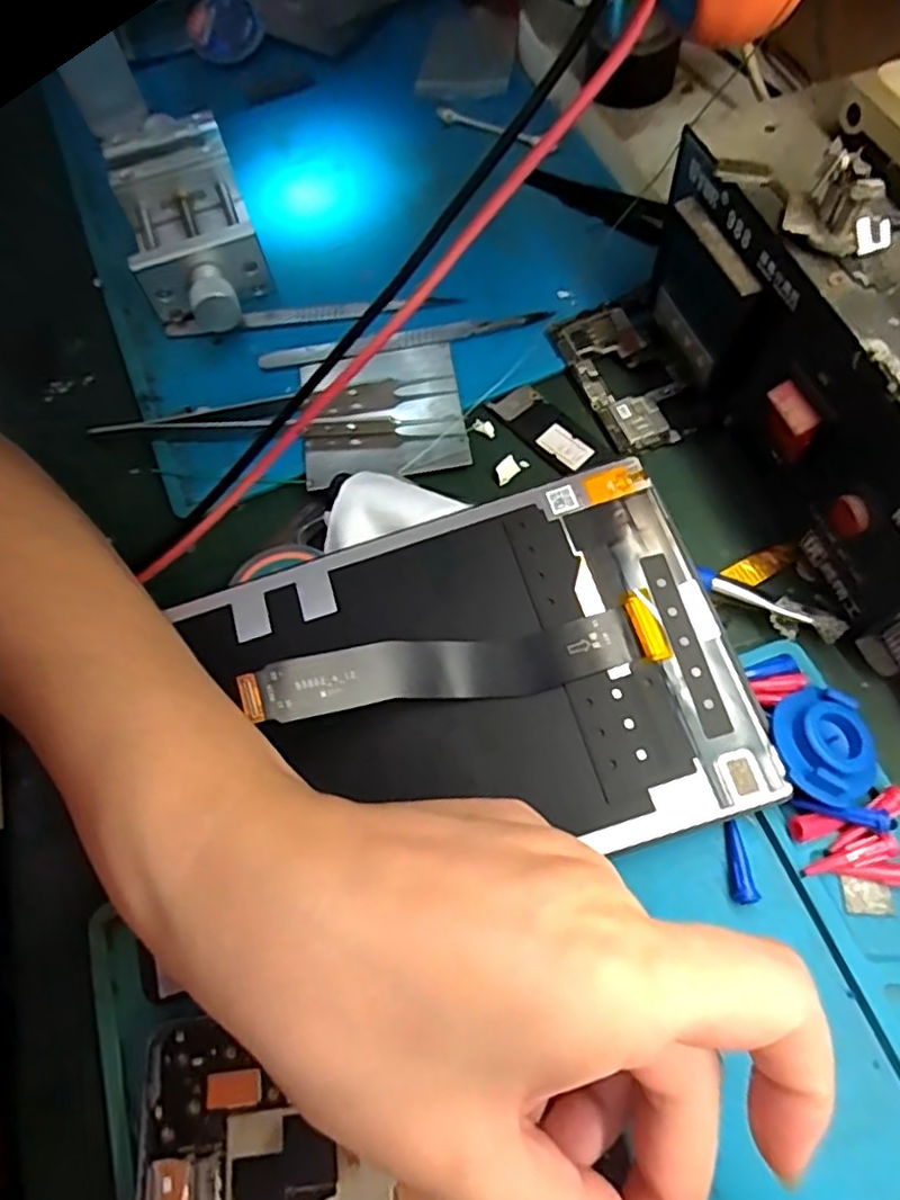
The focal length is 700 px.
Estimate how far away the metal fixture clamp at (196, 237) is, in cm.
34.0
